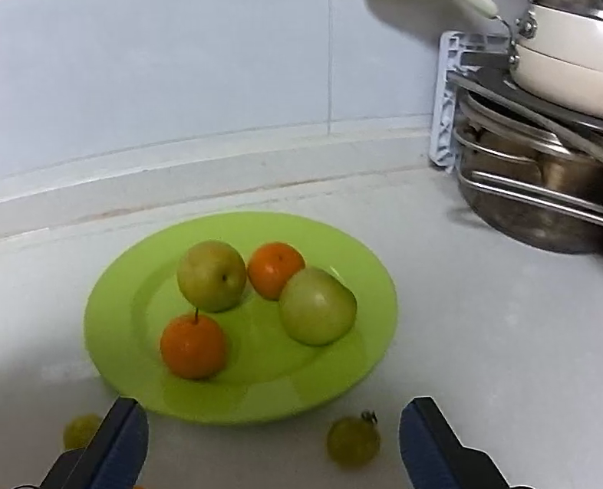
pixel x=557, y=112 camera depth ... 350 millimeters
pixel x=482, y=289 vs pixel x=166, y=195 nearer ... pixel x=482, y=289
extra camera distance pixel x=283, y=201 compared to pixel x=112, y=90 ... 72 millimeters
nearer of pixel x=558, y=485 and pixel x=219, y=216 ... pixel x=558, y=485
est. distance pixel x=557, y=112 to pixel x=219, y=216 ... 312 millimeters
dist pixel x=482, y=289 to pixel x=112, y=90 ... 380 millimeters
